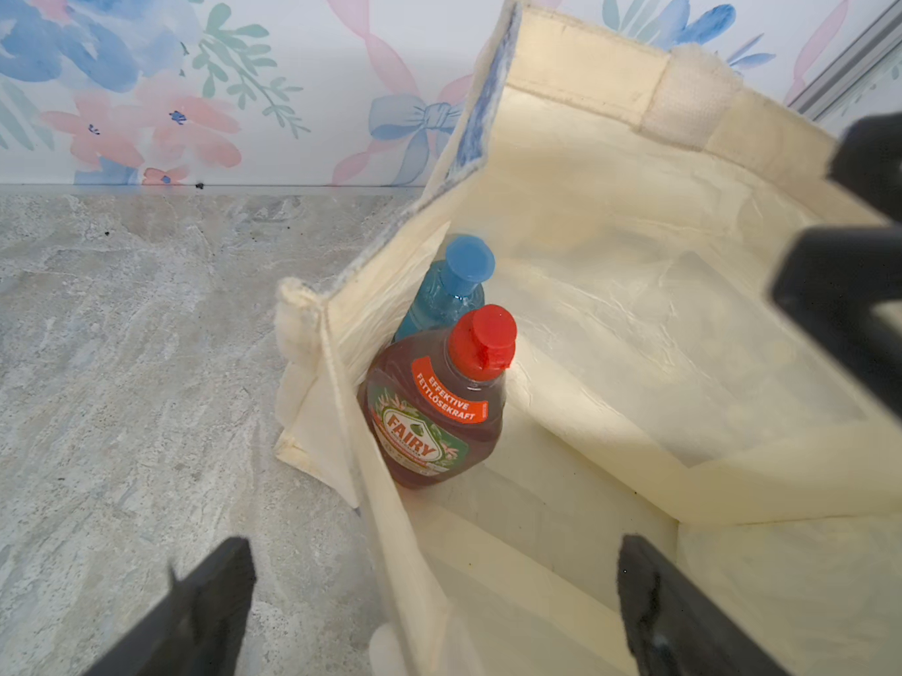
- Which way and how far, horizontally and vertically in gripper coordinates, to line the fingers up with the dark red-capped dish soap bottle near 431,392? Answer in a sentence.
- Move the gripper 0.3 centimetres to the left and 5.2 centimetres down.
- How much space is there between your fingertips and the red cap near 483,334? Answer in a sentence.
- The Euclidean distance from the gripper fingertips to the red cap near 483,334 is 10.8 centimetres.
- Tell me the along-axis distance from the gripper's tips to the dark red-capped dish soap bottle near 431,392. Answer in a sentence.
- The dark red-capped dish soap bottle near 431,392 lies ahead of the gripper tips, along the gripper axis, by 11.9 centimetres.
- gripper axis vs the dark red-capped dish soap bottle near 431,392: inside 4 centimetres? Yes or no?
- no
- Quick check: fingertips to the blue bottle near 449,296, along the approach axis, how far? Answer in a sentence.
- Depth-wise, along the approach, the blue bottle near 449,296 lies in front of the fingers by 17.9 centimetres.
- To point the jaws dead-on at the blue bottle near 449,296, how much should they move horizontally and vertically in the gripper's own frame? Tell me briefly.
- Go 0.7 centimetres to the right and 3.1 centimetres down.
